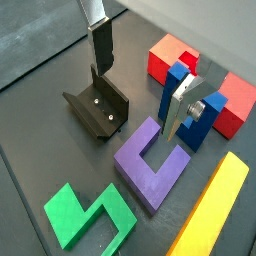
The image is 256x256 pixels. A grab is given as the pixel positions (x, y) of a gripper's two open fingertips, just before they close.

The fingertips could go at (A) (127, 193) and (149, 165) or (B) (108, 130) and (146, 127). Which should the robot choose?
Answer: A

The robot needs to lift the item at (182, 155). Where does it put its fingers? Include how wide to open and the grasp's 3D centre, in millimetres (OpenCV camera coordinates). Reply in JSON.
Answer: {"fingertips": [[153, 161], [179, 200]], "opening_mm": 69, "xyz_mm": [75, 72, 286]}

